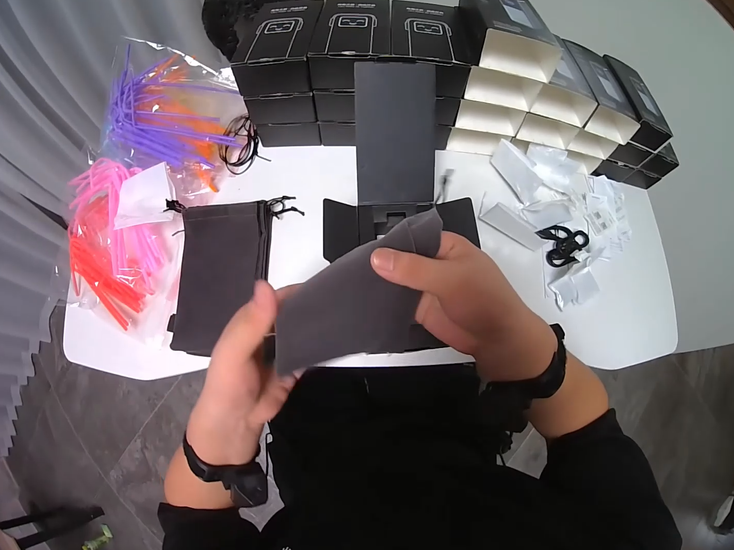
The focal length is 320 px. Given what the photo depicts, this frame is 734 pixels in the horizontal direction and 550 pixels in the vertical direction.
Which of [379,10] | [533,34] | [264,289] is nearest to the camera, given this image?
[264,289]

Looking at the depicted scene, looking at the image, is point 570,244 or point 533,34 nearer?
point 533,34

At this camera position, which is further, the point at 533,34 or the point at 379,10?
the point at 379,10

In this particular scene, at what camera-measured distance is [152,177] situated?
38.0 cm

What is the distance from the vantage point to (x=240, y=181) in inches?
18.05

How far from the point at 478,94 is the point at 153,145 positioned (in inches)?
19.71

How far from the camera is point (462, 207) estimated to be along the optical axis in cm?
36.7

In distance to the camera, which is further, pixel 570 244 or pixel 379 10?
pixel 570 244

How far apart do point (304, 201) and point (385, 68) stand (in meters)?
0.223

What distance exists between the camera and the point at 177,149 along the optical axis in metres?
0.398

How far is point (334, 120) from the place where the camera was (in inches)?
16.51

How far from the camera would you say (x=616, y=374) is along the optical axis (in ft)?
3.497

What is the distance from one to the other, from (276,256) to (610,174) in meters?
0.635

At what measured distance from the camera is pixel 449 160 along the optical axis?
0.471 meters

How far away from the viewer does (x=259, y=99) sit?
37.0cm

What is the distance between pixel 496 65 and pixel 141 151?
544mm

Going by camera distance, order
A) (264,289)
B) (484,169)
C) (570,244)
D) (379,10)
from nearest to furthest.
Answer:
(264,289) → (379,10) → (570,244) → (484,169)

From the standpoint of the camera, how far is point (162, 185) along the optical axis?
385mm

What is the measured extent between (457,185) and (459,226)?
0.425 ft

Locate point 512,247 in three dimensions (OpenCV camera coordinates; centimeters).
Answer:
(21.9, -4.0, 44.2)

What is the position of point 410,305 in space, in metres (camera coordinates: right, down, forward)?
(0.035, 0.025, 0.253)

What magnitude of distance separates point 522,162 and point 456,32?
0.706 feet

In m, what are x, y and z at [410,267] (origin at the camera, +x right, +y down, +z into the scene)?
(0.028, -0.005, 0.201)
